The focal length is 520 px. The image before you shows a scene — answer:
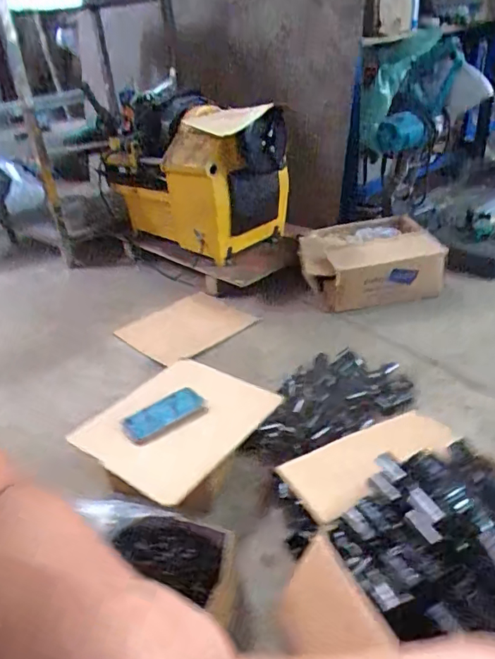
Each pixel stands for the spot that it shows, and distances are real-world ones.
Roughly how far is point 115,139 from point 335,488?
149.0cm

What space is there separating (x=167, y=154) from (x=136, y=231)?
33.0 cm

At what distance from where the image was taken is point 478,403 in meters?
1.064

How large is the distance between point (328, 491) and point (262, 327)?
2.291 feet

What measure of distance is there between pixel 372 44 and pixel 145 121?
91.7cm

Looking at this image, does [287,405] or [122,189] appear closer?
[287,405]

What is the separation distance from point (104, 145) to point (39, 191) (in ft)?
1.193

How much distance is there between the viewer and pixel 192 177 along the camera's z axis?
154.3 cm

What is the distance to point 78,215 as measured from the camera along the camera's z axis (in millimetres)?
1940

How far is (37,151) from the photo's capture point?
6.472 feet

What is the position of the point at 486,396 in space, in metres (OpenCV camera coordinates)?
(0.488, 0.136, 1.062)

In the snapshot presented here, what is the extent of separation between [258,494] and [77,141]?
5.093 feet

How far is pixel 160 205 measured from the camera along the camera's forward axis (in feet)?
5.610

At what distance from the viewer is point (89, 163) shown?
187.6 cm

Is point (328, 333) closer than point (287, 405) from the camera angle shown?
No

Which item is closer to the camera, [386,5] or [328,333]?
[328,333]

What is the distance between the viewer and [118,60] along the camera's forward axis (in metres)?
2.251

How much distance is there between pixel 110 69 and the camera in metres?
2.318

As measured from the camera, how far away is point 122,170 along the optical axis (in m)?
1.787

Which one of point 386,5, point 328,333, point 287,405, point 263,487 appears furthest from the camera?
point 386,5

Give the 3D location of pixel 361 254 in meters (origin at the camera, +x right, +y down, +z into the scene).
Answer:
(0.306, -0.202, 1.396)

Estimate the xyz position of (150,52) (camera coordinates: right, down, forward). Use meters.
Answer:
(-0.391, -1.118, 2.093)

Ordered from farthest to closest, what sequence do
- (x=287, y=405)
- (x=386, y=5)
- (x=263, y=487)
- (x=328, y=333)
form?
(x=386, y=5) > (x=328, y=333) > (x=287, y=405) > (x=263, y=487)
